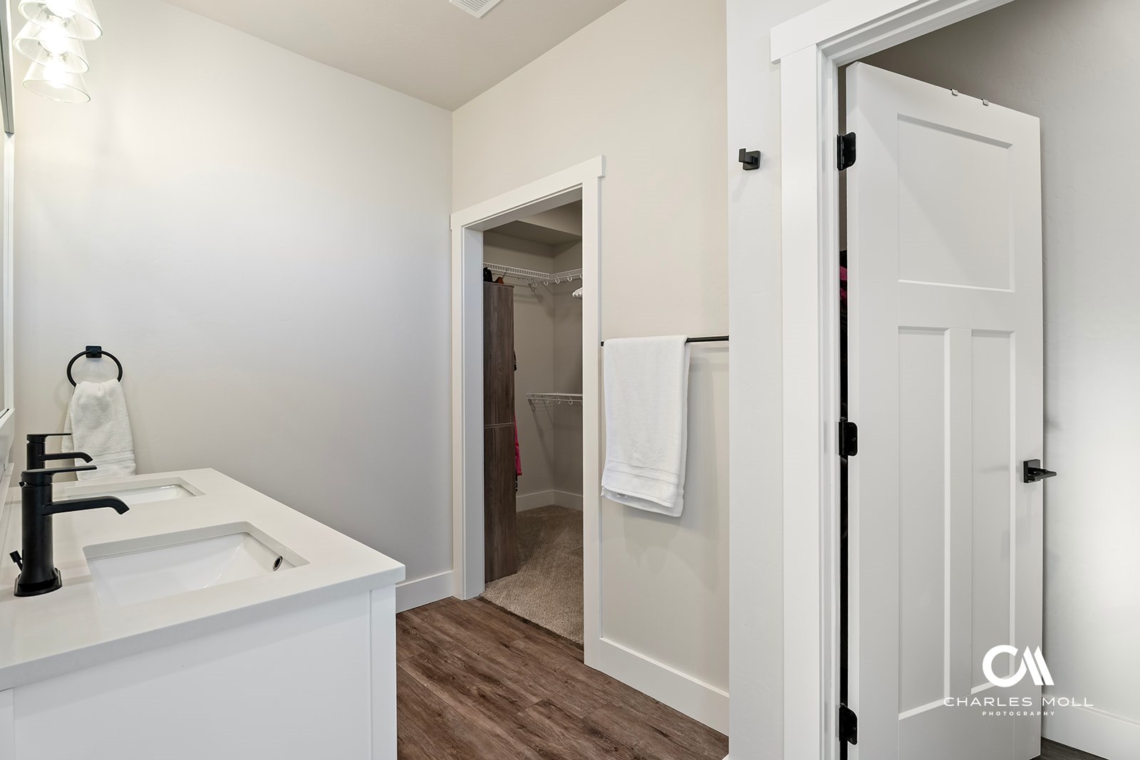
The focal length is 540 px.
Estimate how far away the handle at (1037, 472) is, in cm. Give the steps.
Endpoints: (1022, 473), (1056, 473)
Actual span ≈ 10.5 cm
Span in the image = 1056 - 1022 = 34 px
Distance = focal length * actual span / span in the image = 540 * 10.5 / 34 = 166.8 cm
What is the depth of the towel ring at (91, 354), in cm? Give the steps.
Endpoints: (66, 366), (122, 366)
Actual span ≈ 20.5 cm
Span in the image = 122 - 66 = 56 px
Distance = focal length * actual span / span in the image = 540 * 20.5 / 56 = 197.7 cm
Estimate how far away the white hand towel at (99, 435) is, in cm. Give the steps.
Endpoints: (99, 382), (99, 478)
Actual span ≈ 34.9 cm
Span in the image = 478 - 382 = 96 px
Distance = focal length * actual span / span in the image = 540 * 34.9 / 96 = 196.3 cm
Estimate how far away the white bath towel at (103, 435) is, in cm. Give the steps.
Endpoints: (100, 381), (100, 478)
Actual span ≈ 35.0 cm
Span in the image = 478 - 381 = 97 px
Distance = focal length * actual span / span in the image = 540 * 35.0 / 97 = 194.8 cm
